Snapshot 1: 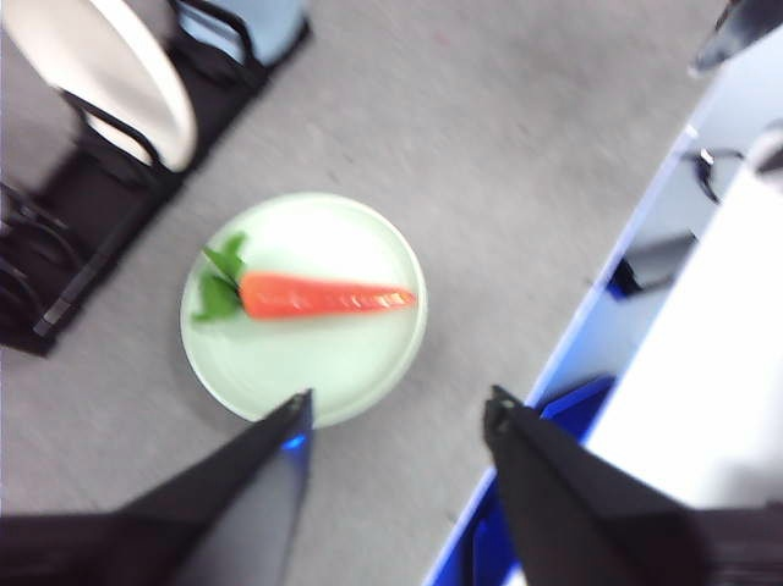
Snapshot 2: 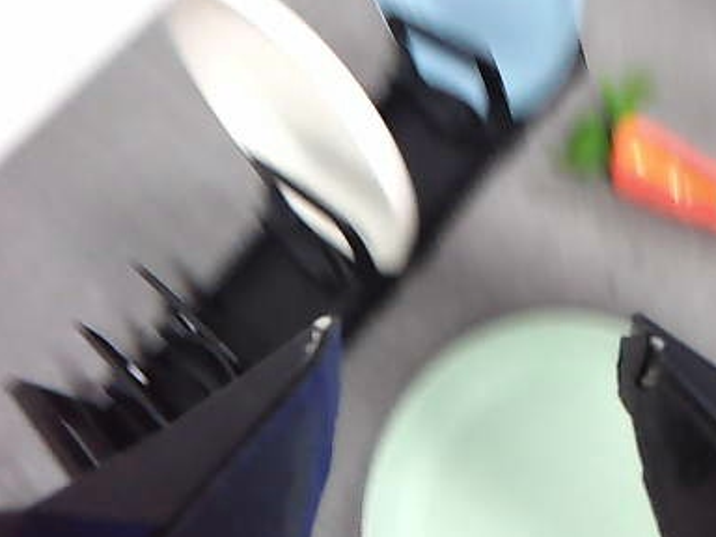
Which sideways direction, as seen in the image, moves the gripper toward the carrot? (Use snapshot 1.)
left
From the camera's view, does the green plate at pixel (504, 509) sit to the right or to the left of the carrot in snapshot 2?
left
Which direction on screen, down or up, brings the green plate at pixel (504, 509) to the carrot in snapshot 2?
up
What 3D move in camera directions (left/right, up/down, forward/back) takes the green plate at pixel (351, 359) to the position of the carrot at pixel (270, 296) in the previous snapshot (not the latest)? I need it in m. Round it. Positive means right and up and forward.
(-0.06, 0.05, -0.01)
